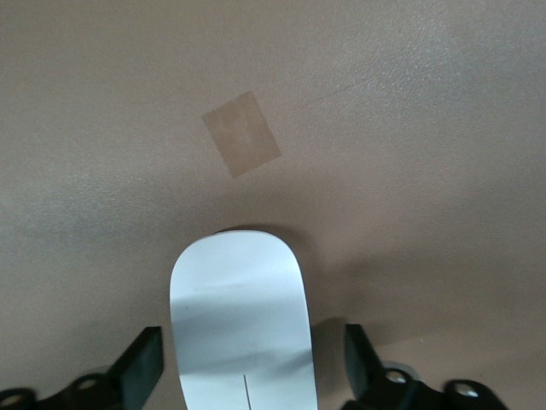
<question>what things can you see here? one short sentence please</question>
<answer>a white computer mouse, a small tan square patch on a plain surface, and two black gripper fingers.</answer>
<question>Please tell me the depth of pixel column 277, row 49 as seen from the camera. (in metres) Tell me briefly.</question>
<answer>Depth: 0.13 m.</answer>
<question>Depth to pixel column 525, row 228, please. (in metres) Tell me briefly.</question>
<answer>It's about 0.14 m away.</answer>
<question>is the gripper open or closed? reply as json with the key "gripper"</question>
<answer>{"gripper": "open"}</answer>
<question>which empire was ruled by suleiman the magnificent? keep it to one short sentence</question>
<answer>suleiman the magnificent ruled the ottoman empire.</answer>
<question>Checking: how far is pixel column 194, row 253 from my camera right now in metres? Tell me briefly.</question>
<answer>0.14 m, roughly.</answer>
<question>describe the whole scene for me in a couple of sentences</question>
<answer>a smooth, pale brownish surface fills the view, with a small darker tan square on it. a white rounded mouse sits at the bottom between two black gripper fingers, and soft shadows fall around it.</answer>
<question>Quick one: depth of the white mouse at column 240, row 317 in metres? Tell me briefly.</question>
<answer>Its depth is about 0.14 m.</answer>
